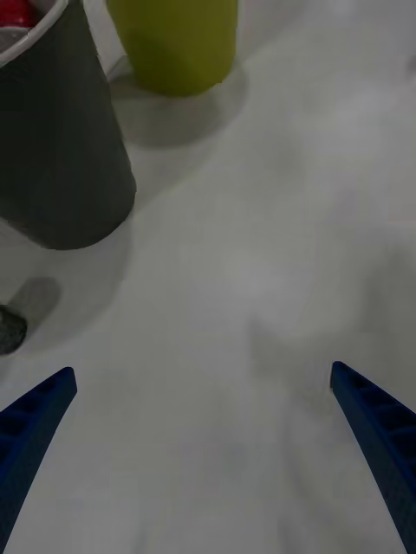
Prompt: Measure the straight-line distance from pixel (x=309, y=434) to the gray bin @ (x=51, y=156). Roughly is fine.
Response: 33 centimetres.

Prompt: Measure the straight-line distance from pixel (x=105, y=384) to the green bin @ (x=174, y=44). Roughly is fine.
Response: 41 centimetres.

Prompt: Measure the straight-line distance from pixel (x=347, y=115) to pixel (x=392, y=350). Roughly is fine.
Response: 31 centimetres.

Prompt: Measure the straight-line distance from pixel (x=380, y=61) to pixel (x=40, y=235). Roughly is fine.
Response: 52 centimetres.

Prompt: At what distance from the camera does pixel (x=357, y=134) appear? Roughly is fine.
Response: 44 centimetres.

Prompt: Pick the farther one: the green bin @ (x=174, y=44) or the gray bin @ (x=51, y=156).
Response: The green bin.

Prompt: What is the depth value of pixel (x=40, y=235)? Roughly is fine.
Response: 37 centimetres.

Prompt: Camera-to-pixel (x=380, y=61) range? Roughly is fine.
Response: 48 centimetres.

